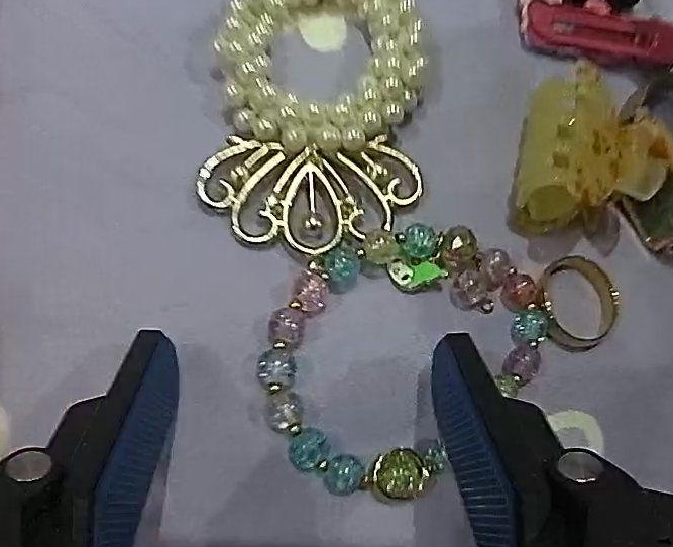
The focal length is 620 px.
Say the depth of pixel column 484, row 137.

6.3 in

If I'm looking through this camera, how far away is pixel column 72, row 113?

5.7 in

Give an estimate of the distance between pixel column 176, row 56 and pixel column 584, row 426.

5.4 in

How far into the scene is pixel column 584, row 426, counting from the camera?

5.3 in

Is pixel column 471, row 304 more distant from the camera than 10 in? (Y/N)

N

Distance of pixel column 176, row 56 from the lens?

6.0 in

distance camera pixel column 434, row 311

5.6 in

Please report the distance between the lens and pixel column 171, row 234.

5.5 in

